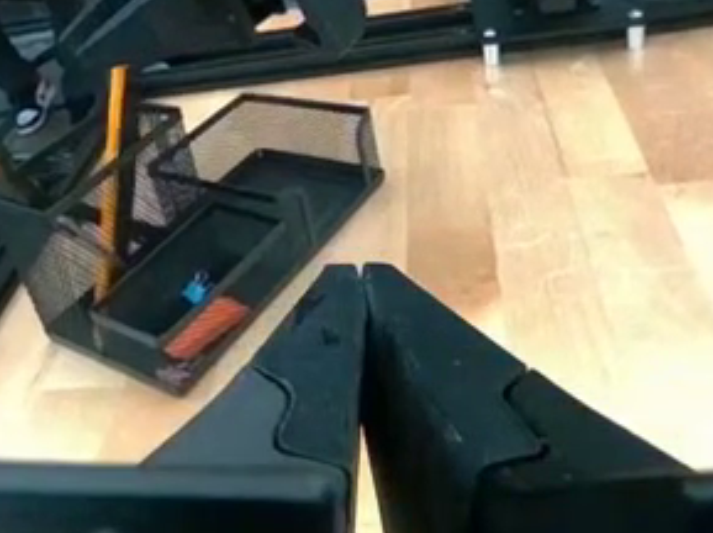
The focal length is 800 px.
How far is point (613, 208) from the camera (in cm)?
43.9
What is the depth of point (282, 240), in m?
0.434
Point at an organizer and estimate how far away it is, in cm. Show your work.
Pixel: (164, 252)
Edges: (41, 314), (374, 137)
Apparent size = √((374 - 41)² + (314 - 137)²) = 377 px
Actual size ≈ 22.1 cm
Depth = focal length · actual size / apparent size = 800 · 22.1 / 377 = 46.9 cm
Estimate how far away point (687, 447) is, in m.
0.306
